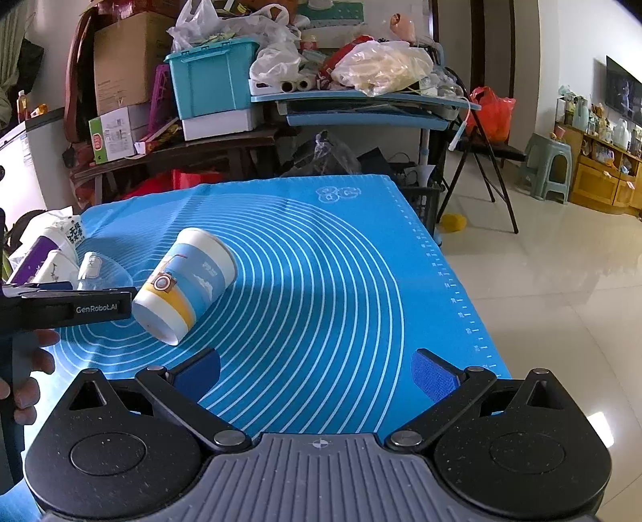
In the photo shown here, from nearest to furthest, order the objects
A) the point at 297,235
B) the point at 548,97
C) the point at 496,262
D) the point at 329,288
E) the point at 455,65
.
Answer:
the point at 329,288 < the point at 297,235 < the point at 496,262 < the point at 548,97 < the point at 455,65

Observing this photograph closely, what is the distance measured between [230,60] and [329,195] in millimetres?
716

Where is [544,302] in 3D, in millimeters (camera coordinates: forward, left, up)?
(895, -830, -78)

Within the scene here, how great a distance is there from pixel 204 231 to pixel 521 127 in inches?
104.86

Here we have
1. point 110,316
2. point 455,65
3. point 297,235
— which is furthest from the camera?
point 455,65

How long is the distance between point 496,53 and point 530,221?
2014 mm

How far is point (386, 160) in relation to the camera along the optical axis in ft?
3.785

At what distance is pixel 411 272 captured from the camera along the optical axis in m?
0.281

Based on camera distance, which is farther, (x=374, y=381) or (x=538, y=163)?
(x=538, y=163)

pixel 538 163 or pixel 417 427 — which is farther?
pixel 538 163

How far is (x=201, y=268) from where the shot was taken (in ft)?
0.734

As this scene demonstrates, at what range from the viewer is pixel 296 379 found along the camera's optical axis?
0.624ft

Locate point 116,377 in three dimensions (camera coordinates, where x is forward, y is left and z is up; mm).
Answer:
(185, 159, -74)

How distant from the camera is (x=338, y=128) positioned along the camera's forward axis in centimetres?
101.5

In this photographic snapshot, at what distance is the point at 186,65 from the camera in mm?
722

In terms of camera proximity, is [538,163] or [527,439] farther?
[538,163]

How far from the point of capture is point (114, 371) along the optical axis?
0.189m

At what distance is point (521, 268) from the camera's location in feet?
3.466

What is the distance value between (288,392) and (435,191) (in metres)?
1.000

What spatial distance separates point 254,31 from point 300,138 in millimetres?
456

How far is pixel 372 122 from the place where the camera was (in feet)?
2.812

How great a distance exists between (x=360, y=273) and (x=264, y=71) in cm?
77.8

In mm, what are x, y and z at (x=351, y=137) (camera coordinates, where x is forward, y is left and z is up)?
(1082, -116, 566)
